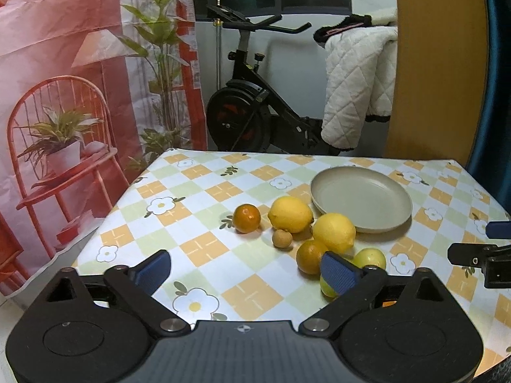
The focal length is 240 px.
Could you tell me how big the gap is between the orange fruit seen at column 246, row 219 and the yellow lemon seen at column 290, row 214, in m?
0.015 metres
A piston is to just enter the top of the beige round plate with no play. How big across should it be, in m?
0.184 metres
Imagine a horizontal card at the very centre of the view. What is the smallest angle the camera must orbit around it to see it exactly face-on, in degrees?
56°
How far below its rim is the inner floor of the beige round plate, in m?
0.020 metres
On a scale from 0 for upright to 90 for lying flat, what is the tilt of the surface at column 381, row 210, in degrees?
87°
